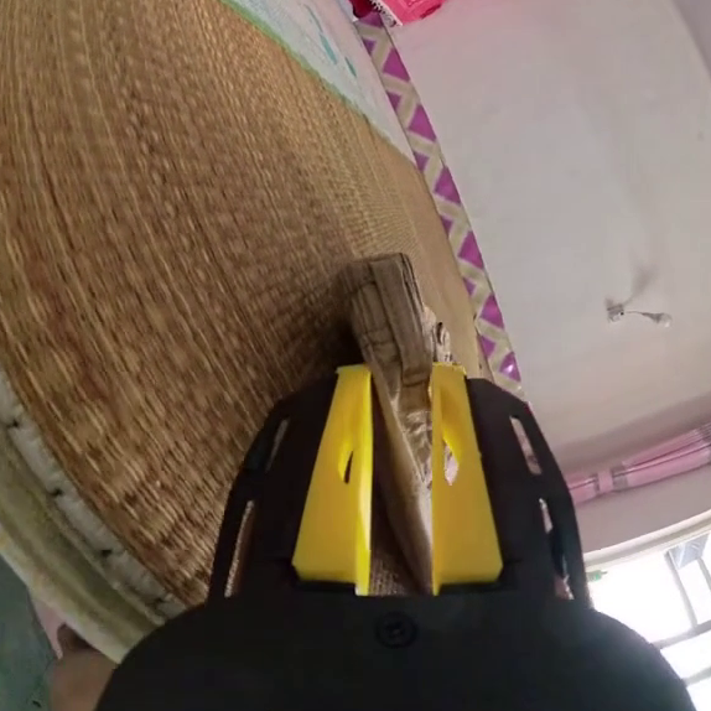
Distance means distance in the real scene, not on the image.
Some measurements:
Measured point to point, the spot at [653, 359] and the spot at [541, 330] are 118 cm apart.
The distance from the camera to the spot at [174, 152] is 21 cm.
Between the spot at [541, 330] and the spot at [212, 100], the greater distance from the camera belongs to the spot at [541, 330].
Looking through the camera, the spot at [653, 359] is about 244 cm away.
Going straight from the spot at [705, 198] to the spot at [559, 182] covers 133 cm.
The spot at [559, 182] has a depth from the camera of 211 cm.
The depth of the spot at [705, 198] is 169 cm.
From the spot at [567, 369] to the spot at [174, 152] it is 327 cm.
